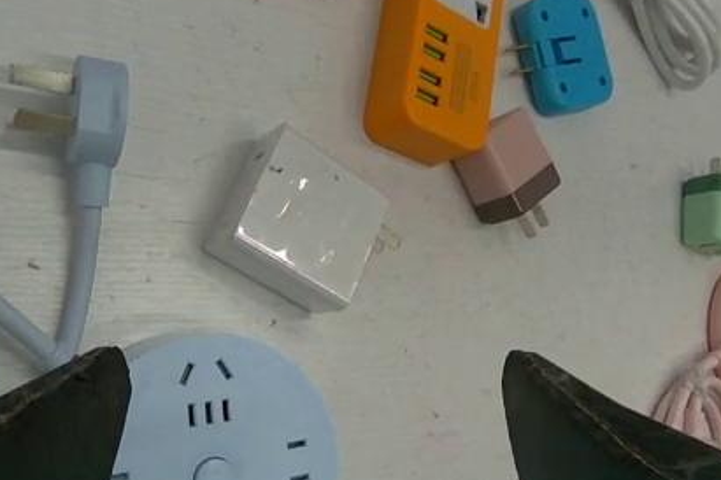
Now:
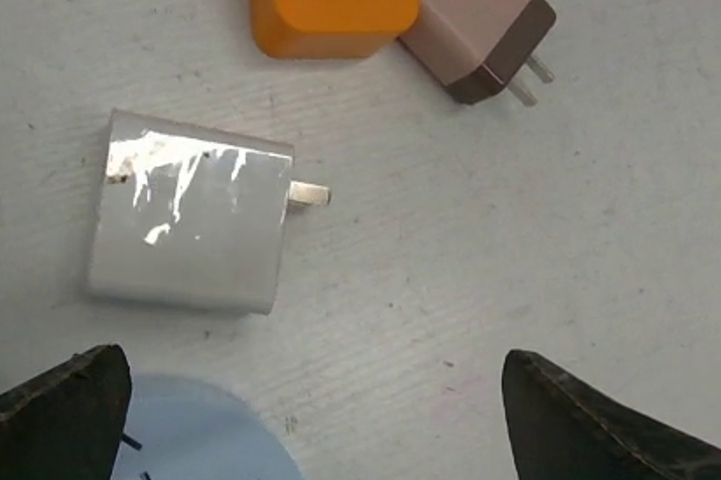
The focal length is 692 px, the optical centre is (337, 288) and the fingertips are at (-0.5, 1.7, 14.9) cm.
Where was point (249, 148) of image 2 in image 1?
[365, 184]
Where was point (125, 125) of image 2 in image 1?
[290, 136]
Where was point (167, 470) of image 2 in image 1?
[242, 403]
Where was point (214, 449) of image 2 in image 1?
[280, 400]
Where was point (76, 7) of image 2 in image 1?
[257, 55]
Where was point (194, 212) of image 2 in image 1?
[317, 214]
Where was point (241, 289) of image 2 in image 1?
[330, 285]
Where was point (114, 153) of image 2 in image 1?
[278, 152]
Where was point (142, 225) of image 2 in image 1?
[282, 207]
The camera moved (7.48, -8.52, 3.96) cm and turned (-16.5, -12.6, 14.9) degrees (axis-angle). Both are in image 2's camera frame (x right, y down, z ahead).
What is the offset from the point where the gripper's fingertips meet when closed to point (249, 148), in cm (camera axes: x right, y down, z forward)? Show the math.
Match in image 1: (365, 184)
Lens distortion: small
With the camera's turn undone = (365, 184) rotated by (16.5, 12.6, -14.9) degrees = (471, -66)
Disparity in x = 471 - 249 = 222 px
Pixels from centre = 471 - 337 = 134 px
Depth = (focal length * move right - pixels from centre * move ahead) / disparity = (692 * 7.48 - 134 * 3.96) / 222 = (5176.16 - 530.64) / 222 = 4645.52 / 222 = 20.9 cm
Right of the camera = (x - centre x) * depth / focal length = (249 - 337) * 20.9 / 692 = -2.7 cm
Down from the camera = (y - centre y) * depth / focal length = (148 - 288) * 20.9 / 692 = -4.2 cm
Offset = (right, down, depth) - fingertips = (-2.7, -4.2, 20.9) - (-0.5, 1.7, 14.9) = (-2.2, -5.9, 6.0) cm
Would the fingertips close on that exact spot? no
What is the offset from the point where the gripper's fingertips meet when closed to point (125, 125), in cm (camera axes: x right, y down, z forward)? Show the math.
Match in image 1: (290, 136)
Lens distortion: small
With the camera's turn undone = (290, 136) rotated by (16.5, 12.6, -14.9) degrees = (375, -94)
Disparity in x = 375 - 125 = 250 px
Pixels from centre = 375 - 337 = 38 px
Depth = (focal length * move right - pixels from centre * move ahead) / disparity = (692 * 7.48 - 38 * 3.96) / 250 = (5176.16 - 150.48) / 250 = 5025.68 / 250 = 20.1 cm
Right of the camera = (x - centre x) * depth / focal length = (125 - 337) * 20.1 / 692 = -6.2 cm
Down from the camera = (y - centre y) * depth / focal length = (125 - 288) * 20.1 / 692 = -4.7 cm
Offset = (right, down, depth) - fingertips = (-6.2, -4.7, 20.1) - (-0.5, 1.7, 14.9) = (-5.7, -6.4, 5.2) cm
Would the fingertips close on that exact spot? no
